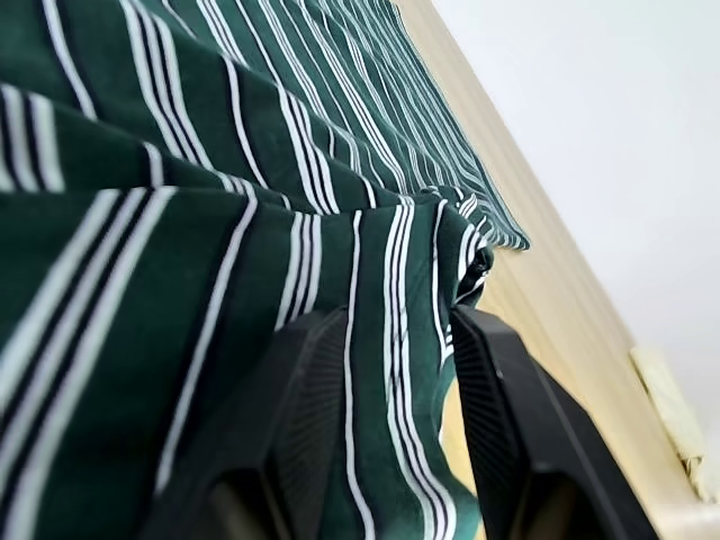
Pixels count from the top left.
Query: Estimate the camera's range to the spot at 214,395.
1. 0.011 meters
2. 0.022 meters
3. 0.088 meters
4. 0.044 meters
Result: 3. 0.088 meters
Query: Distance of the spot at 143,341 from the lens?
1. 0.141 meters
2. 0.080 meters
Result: 2. 0.080 meters
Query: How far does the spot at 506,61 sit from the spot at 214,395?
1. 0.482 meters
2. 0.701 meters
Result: 2. 0.701 meters
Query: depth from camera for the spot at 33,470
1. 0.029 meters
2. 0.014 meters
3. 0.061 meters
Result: 3. 0.061 meters
